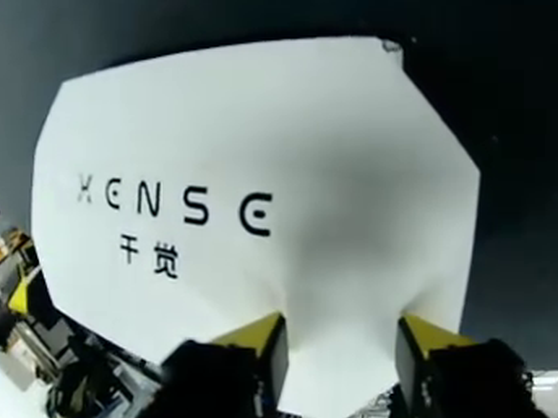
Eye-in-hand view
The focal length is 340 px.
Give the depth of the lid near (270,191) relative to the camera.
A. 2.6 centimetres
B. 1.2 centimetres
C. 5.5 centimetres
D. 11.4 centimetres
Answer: D
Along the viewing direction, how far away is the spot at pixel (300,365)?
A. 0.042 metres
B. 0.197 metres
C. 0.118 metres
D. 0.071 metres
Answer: C
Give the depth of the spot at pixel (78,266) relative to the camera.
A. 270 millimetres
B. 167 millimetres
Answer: B
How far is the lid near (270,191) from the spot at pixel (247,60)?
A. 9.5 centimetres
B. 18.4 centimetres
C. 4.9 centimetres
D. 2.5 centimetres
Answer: C
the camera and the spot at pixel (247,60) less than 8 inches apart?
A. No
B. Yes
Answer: B
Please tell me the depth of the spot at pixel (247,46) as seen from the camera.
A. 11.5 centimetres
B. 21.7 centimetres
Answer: A
